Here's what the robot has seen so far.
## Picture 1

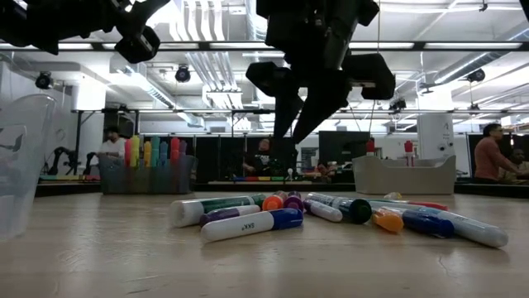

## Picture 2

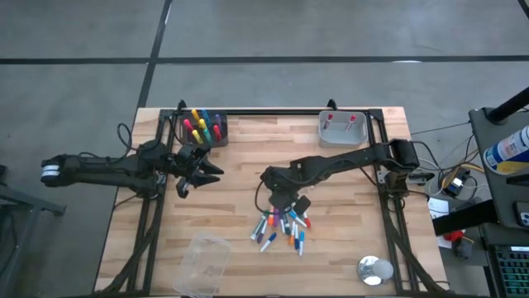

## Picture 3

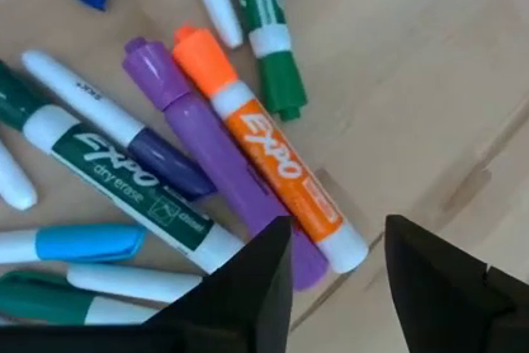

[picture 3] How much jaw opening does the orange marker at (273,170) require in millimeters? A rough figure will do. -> approx. 17mm
